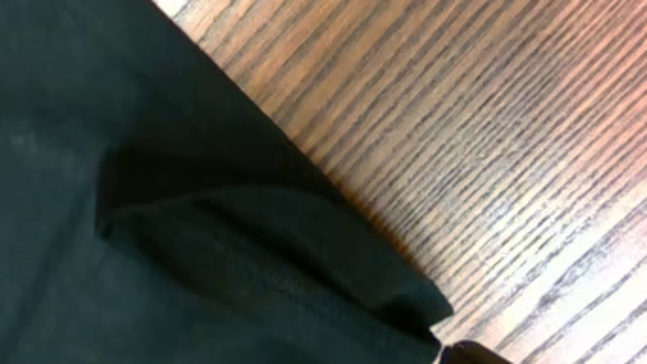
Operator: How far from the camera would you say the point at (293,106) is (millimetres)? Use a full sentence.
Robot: From the viewpoint of this photo, the point at (293,106) is 178 mm away.
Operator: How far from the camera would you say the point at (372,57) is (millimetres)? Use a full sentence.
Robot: From the viewpoint of this photo, the point at (372,57) is 175 mm away.
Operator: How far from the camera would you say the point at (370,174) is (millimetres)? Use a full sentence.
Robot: From the viewpoint of this photo, the point at (370,174) is 187 mm away.
